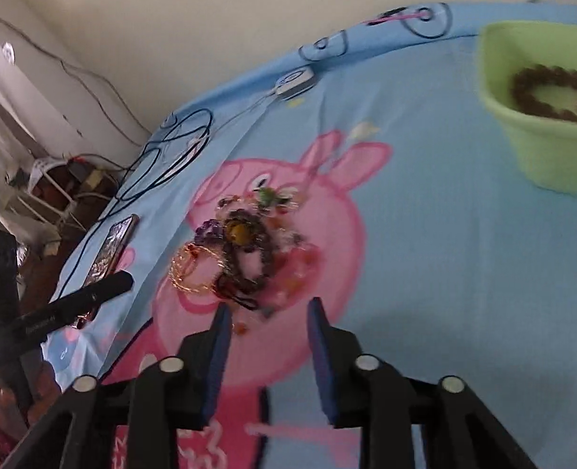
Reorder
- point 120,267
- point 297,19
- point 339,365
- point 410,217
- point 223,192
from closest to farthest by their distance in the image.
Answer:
point 339,365
point 410,217
point 223,192
point 120,267
point 297,19

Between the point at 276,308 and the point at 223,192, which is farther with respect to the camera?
the point at 223,192

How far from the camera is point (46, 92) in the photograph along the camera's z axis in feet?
1.617

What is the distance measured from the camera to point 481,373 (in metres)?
0.087

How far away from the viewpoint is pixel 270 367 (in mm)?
139

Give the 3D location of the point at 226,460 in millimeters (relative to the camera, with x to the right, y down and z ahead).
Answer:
(-30, 115, 113)

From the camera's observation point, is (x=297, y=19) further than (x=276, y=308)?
Yes

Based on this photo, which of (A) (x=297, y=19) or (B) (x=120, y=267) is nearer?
(B) (x=120, y=267)

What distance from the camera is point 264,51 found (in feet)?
1.395

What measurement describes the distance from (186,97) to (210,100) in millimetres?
94

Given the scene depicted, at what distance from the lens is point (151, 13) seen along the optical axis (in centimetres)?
39.7

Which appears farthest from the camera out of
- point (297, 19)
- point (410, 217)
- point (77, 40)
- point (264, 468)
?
point (77, 40)

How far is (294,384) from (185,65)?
1.965 ft

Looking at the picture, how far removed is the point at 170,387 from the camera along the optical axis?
6.8cm

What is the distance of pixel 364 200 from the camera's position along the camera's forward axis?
7.07 inches

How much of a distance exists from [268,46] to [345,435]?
20.14 inches

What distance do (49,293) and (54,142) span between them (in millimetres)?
488

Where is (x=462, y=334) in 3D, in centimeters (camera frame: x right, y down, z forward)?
(7.4, 4.2, 10.2)

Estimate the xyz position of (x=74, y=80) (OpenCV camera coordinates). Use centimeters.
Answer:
(-56.4, -42.0, 53.9)

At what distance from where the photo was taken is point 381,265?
14.5 cm

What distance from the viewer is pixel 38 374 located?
151mm

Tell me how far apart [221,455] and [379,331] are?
103 millimetres

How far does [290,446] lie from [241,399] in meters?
0.039
